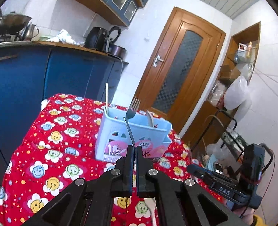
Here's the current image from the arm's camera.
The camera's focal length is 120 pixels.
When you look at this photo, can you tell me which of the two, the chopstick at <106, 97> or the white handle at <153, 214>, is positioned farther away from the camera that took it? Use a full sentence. Between the chopstick at <106, 97> and the white handle at <153, 214>, the one lying at greater depth is the chopstick.
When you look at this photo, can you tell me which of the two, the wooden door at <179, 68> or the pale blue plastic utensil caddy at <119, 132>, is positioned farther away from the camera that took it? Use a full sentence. Between the wooden door at <179, 68> and the pale blue plastic utensil caddy at <119, 132>, the one lying at greater depth is the wooden door.
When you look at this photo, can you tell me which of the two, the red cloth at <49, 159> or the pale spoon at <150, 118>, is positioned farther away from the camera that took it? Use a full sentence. Between the red cloth at <49, 159> and the pale spoon at <150, 118>, the one lying at greater depth is the pale spoon.
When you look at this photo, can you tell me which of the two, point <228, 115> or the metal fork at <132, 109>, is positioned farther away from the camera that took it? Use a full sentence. Between point <228, 115> and the metal fork at <132, 109>, the one lying at greater depth is point <228, 115>.
